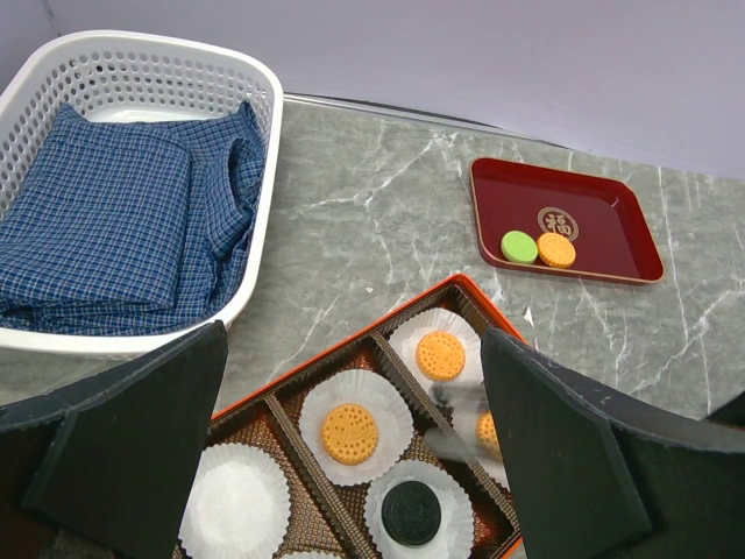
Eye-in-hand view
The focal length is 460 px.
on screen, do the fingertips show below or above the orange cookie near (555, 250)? below
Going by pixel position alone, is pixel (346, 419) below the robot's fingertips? yes
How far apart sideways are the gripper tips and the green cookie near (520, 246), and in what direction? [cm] right 17.7 centimeters
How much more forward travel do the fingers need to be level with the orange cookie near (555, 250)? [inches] 11.4 inches
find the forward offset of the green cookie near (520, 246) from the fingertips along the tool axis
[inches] 11.4 inches
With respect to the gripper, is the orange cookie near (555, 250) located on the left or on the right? right
